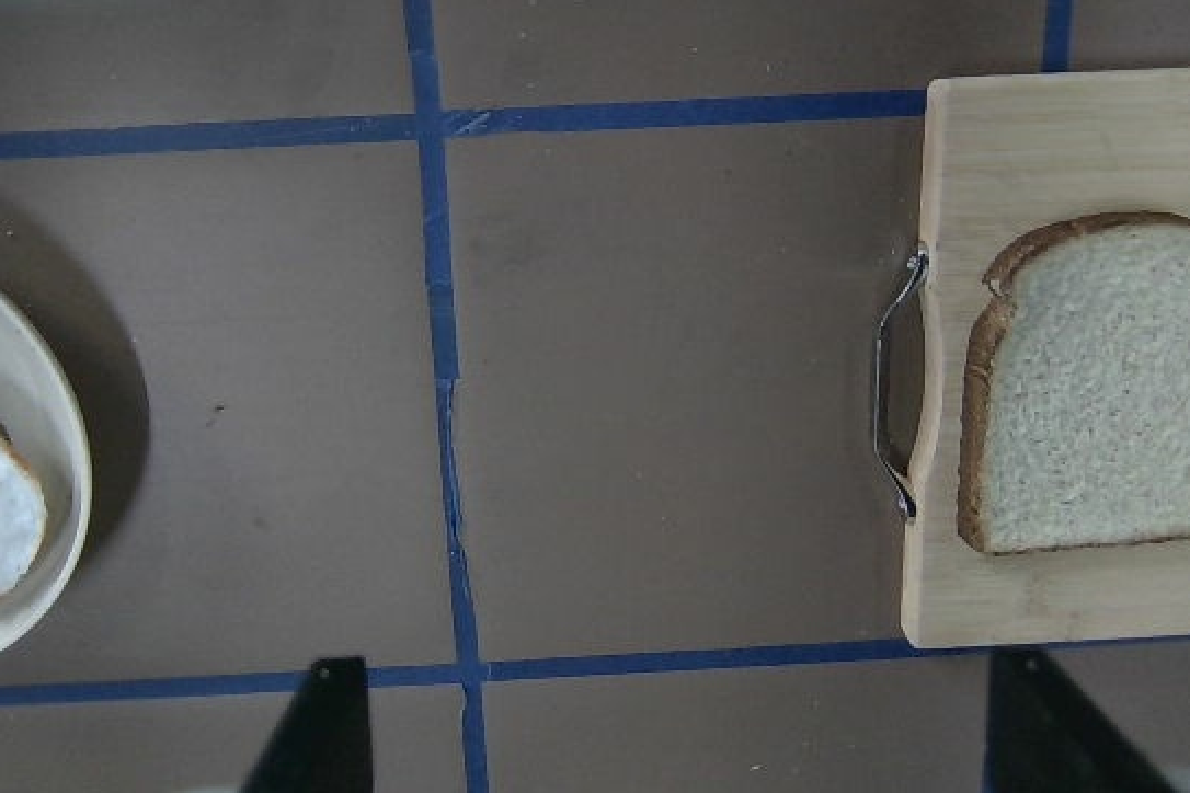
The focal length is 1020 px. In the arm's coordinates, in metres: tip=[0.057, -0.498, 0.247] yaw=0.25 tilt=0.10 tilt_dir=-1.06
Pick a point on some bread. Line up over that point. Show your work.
Bread: pixel (1110, 338)
Going straight down, the gripper lands at: (610, 323)
Error right in the image ≈ 0.189 m
Error up in the image ≈ -0.006 m
Image right, in the arm's axes = (cos(yaw), sin(yaw)) = (cos(0.25), sin(0.25)) = (0.969, 0.247)
Image up, in the arm's axes = (-sin(yaw), cos(yaw)) = (-0.247, 0.969)
Move = error right × image right + error up × image up = 0.189 × (0.969, 0.247) + (-0.006) × (-0.247, 0.969) = (0.185, 0.041) m
Goal = tip + move = (0.057, -0.498) + (0.185, 0.041) = (0.242, -0.457) m
Distance to move = √(0.185² + 0.041²) = 0.189 m
Lined up before the move (within 0.02 m)? 0.189 ≥ 0.02, so no
